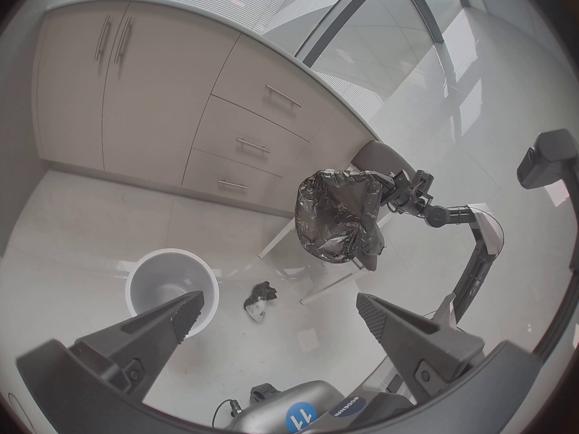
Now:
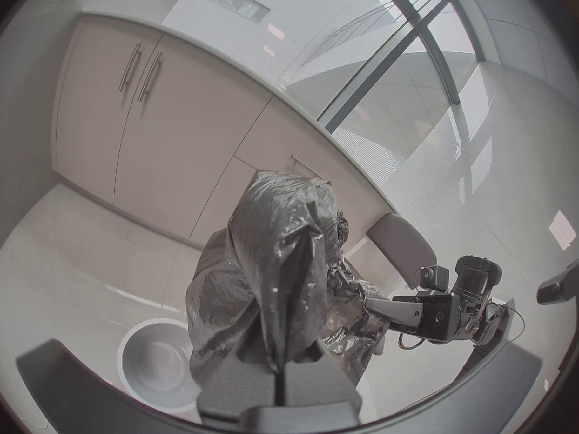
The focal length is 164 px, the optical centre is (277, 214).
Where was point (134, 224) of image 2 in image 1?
[127, 186]
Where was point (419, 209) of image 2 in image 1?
[405, 143]
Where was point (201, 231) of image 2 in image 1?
[191, 177]
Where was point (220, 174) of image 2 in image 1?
[201, 114]
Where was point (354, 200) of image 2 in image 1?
[335, 128]
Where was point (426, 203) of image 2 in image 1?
[412, 137]
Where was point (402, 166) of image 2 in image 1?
[387, 102]
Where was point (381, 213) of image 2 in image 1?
[364, 141]
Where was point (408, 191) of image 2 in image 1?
[394, 126]
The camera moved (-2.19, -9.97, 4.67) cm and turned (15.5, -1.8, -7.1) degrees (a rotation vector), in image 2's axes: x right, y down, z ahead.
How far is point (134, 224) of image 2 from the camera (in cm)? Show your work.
Match in image 1: (127, 186)
Lens distortion: too large to triangulate
Estimated depth ≈ 64.1 cm
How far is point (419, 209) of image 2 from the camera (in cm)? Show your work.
Match in image 1: (405, 143)
Lens distortion: too large to triangulate
Estimated depth ≈ 99.7 cm
